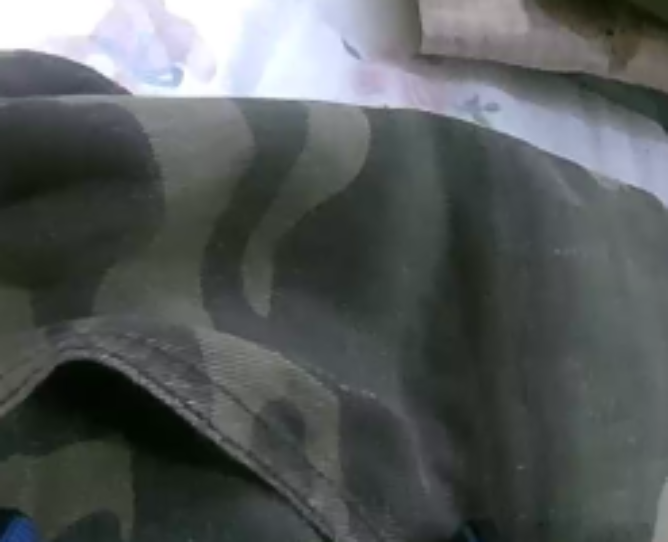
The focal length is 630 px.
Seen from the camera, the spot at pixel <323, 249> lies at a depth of 11.9 centimetres.
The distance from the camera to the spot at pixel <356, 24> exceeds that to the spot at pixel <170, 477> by 10.8 centimetres.
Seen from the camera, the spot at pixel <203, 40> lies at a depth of 18.4 centimetres.
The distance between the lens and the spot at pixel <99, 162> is 10.2 centimetres.
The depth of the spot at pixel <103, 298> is 10.0 centimetres.
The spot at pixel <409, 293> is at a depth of 12.2 centimetres.
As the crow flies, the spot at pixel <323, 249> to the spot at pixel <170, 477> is 5.0 centimetres.
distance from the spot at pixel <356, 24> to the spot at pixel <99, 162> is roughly 13.1 centimetres
